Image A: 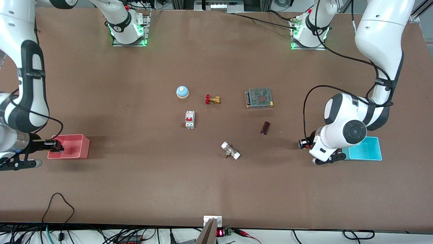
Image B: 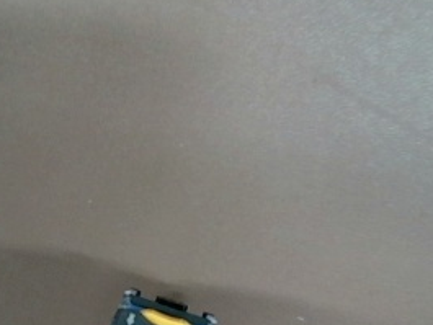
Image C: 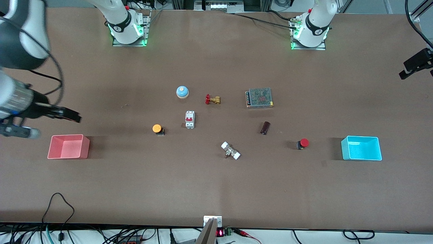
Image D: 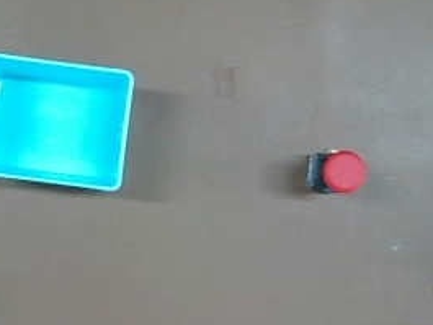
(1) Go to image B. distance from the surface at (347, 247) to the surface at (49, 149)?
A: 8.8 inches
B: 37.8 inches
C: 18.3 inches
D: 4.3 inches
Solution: D: 4.3 inches
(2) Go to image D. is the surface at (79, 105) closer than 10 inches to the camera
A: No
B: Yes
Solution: A: No
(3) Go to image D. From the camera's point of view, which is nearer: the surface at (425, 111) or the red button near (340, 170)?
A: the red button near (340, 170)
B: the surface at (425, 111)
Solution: A: the red button near (340, 170)
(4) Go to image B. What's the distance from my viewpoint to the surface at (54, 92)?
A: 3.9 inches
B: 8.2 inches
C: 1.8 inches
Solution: B: 8.2 inches
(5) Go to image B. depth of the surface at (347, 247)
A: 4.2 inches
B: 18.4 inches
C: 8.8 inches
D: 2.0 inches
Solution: C: 8.8 inches
